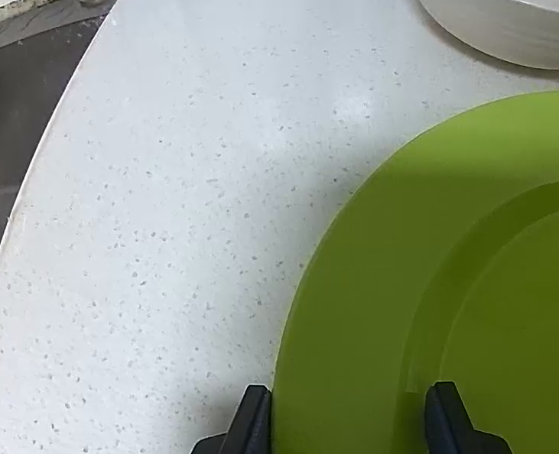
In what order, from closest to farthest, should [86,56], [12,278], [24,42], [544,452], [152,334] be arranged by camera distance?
[544,452] → [152,334] → [12,278] → [86,56] → [24,42]

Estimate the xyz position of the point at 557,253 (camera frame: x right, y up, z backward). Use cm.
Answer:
(8.0, -0.6, -11.9)

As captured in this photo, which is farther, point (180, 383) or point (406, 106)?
point (406, 106)

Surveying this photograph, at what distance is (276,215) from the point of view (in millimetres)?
153

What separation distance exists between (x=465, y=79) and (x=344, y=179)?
0.070 m

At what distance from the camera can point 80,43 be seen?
30.2cm

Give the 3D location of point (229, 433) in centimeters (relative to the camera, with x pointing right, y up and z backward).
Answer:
(-1.1, -4.2, -9.1)

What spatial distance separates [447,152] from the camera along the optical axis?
12.7cm

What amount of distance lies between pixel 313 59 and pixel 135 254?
107 mm

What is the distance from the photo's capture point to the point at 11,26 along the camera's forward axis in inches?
12.35

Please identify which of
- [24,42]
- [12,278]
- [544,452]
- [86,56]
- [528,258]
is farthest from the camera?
[24,42]

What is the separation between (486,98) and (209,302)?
12.7cm

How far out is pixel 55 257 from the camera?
16.3 centimetres

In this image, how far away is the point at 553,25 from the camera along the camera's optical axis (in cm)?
12.7

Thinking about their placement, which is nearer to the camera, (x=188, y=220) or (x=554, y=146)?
(x=554, y=146)

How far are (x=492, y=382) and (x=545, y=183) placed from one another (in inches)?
2.36

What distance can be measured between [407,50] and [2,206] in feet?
1.456

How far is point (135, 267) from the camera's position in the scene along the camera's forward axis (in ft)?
0.504

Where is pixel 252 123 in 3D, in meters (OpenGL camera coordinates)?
(-0.011, 0.039, -0.177)

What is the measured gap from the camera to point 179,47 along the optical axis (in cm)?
21.5

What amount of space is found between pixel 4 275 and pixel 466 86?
197mm

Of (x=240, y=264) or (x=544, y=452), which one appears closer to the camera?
(x=544, y=452)

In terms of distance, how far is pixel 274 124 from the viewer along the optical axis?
17.5cm
